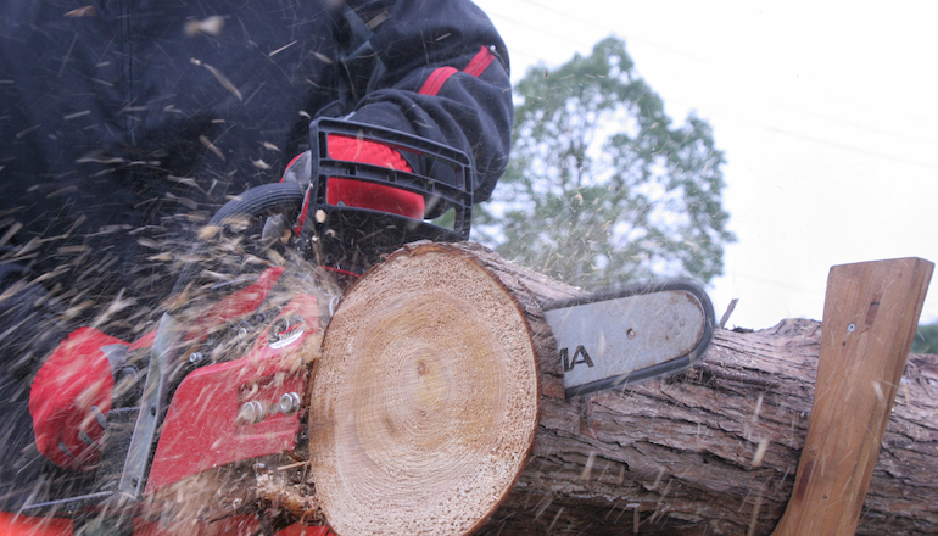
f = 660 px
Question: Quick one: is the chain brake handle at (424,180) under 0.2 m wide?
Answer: yes

